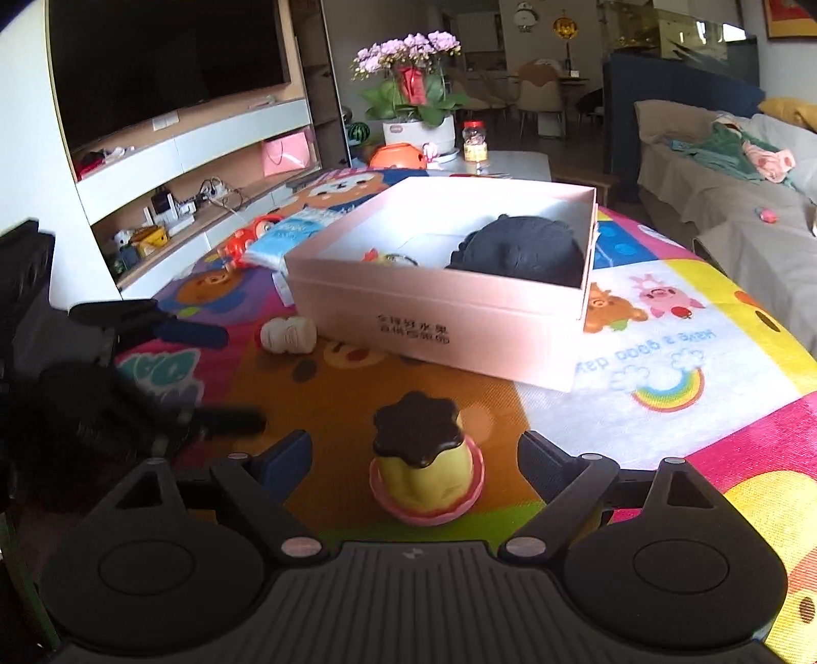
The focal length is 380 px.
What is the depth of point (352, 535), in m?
0.156
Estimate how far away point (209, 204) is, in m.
1.878
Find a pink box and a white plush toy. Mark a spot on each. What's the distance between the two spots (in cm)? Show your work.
Pink box: pixel (434, 311), depth ≈ 21.4 cm
White plush toy: pixel (288, 334), depth ≈ 25.8 cm
Gap across the image ≈ 10.0 cm
Depth gap = 25.8 − 21.4 = 4.4 cm
Distance = √(gap across the image² + depth gap²) = √(10.0² + 4.4²) = 10.9 cm
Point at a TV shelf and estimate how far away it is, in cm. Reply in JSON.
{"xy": [178, 153], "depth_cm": 142.9}
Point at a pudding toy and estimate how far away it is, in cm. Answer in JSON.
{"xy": [423, 465], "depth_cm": 13.8}
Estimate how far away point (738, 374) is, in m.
0.177
